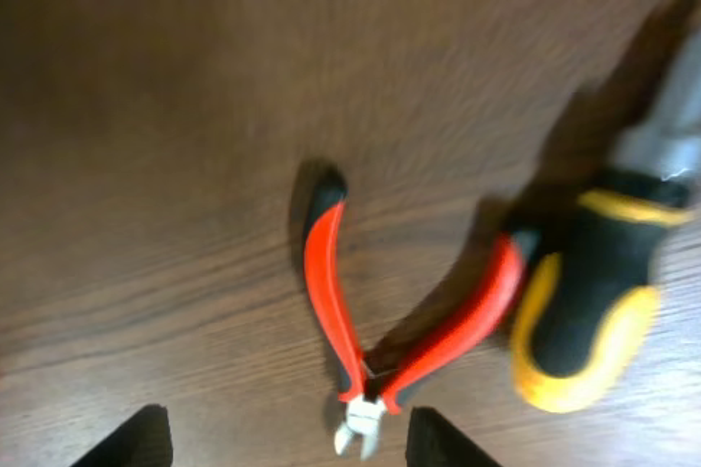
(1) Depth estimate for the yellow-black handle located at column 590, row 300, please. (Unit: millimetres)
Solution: about 126 mm
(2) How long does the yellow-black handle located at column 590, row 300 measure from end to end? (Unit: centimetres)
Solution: about 7.1 cm
